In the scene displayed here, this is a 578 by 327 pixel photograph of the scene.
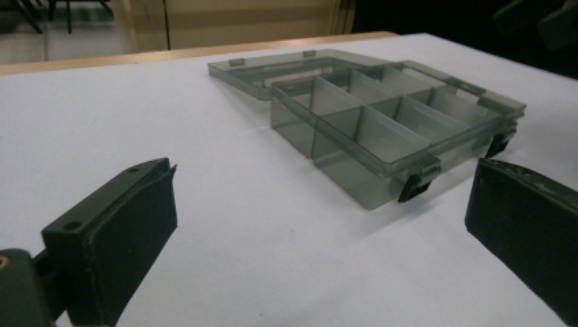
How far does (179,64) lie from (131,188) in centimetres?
35.1

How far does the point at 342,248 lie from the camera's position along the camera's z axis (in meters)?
0.174

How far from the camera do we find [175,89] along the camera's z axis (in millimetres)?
319

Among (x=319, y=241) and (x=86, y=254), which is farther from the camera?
(x=319, y=241)

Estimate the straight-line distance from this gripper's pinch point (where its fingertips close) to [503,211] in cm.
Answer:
5.9

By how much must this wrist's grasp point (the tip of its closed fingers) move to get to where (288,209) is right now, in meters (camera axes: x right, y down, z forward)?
(-0.010, 0.024, 0.082)

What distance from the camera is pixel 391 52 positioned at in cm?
51.3

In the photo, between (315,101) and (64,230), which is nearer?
(64,230)

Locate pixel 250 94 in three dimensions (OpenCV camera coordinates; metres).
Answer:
(-0.038, -0.069, 0.298)

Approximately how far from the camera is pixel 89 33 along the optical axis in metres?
2.583

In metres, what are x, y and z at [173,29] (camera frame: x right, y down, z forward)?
(-0.543, -0.638, 1.401)

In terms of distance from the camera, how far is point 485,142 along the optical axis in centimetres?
25.2

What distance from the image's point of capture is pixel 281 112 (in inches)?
9.80

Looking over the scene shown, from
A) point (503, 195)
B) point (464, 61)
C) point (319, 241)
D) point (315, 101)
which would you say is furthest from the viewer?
point (464, 61)

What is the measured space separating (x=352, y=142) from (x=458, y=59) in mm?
454

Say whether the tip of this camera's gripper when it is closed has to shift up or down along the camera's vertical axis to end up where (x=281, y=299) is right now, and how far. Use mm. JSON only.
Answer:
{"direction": "down", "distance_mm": 61}

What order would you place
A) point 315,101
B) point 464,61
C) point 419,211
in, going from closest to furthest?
point 419,211
point 315,101
point 464,61

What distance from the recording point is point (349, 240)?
0.589 feet

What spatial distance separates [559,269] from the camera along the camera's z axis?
6.5 centimetres

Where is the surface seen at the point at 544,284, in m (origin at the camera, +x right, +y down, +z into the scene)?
(0.060, 0.028, 0.068)

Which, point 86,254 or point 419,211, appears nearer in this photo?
point 86,254

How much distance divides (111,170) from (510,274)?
265 mm

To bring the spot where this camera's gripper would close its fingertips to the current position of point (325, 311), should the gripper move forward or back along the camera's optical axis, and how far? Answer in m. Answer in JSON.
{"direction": "forward", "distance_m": 0.031}

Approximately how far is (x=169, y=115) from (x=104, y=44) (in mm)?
2682

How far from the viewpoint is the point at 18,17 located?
8.775 ft

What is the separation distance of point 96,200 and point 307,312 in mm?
114

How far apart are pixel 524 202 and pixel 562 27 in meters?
0.238
